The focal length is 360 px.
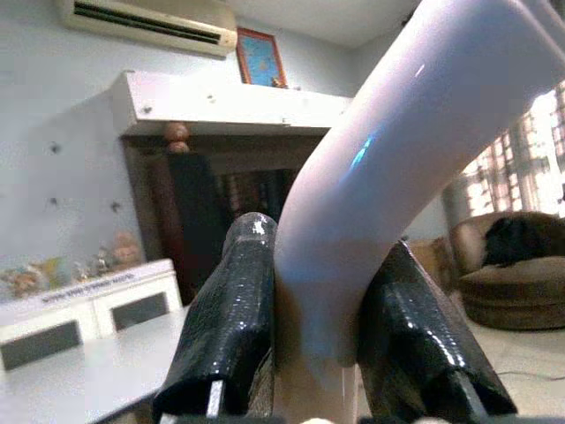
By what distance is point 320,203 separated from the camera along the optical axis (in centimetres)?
6.2

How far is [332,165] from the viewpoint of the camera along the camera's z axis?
62 mm

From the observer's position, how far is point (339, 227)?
0.06 metres

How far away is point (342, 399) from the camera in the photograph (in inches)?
3.02

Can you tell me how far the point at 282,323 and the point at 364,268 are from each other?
19 millimetres

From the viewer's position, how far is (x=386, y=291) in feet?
0.21

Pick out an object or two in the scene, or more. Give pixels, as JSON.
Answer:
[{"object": "curved pale handle", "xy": [397, 142]}]

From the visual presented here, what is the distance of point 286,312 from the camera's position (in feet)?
0.23

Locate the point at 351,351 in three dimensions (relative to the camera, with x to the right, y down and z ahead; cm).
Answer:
(1.5, 3.0, 7.5)

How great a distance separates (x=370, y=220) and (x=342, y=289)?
0.58 inches

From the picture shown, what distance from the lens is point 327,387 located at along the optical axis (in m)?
0.07

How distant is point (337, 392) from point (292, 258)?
0.03m

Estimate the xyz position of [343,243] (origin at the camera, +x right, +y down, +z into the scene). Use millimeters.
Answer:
(11, 6, 62)

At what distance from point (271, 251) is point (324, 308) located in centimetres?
1.5

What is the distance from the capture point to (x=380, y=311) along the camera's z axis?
0.212 feet
